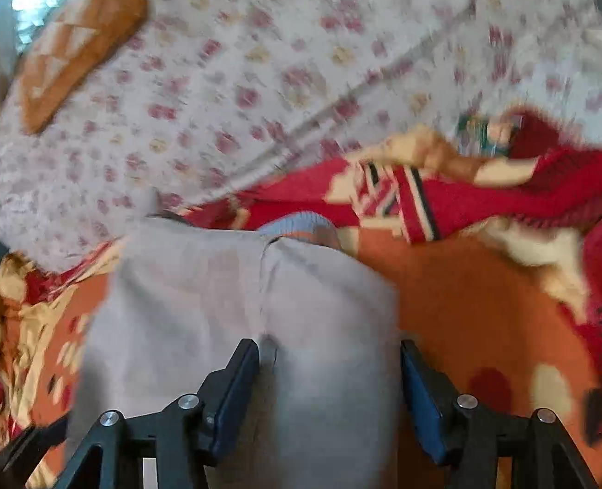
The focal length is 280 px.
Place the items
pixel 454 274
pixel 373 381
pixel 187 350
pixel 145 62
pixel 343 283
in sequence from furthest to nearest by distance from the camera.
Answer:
pixel 145 62 > pixel 454 274 > pixel 187 350 > pixel 343 283 > pixel 373 381

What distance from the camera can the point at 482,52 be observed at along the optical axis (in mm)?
225

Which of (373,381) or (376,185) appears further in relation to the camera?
(376,185)

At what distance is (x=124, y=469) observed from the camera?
4.6 centimetres

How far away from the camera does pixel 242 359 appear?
9.6 centimetres

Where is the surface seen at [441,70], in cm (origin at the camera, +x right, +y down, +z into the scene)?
(15.1, -20.1, 24.8)

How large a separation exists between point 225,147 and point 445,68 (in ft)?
0.91

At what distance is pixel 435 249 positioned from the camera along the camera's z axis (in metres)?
0.18

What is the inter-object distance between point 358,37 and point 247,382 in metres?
0.34

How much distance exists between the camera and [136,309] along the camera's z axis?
0.16 m

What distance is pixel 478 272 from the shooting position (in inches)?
6.19

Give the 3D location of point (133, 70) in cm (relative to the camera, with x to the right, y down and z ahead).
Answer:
(-25.7, -27.0, 31.7)

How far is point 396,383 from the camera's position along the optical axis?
0.314ft

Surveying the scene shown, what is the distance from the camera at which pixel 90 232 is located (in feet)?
1.40

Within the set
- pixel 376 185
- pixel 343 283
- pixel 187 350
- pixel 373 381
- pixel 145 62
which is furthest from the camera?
pixel 145 62

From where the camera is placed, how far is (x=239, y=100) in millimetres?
308

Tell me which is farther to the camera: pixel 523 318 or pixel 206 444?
pixel 523 318

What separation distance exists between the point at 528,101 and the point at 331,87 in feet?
0.71

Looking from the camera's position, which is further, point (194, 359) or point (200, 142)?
point (200, 142)

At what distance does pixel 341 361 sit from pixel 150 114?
40.7 cm

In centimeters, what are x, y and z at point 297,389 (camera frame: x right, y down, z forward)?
(-0.2, 5.3, 9.4)

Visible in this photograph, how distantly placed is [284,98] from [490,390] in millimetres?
330

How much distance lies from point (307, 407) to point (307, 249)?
0.07 metres
